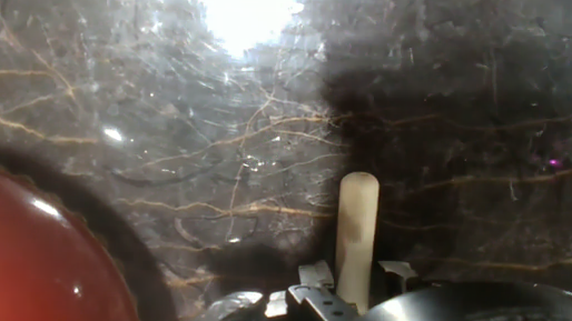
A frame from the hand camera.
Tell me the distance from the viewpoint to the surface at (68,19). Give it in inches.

7.6 inches

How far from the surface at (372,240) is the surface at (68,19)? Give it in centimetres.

14.5 centimetres

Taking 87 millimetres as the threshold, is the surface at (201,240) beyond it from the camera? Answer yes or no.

yes

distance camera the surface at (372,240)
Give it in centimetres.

19.3 centimetres

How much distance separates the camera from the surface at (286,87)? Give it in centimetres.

19.9 centimetres

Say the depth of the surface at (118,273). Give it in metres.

0.194 metres

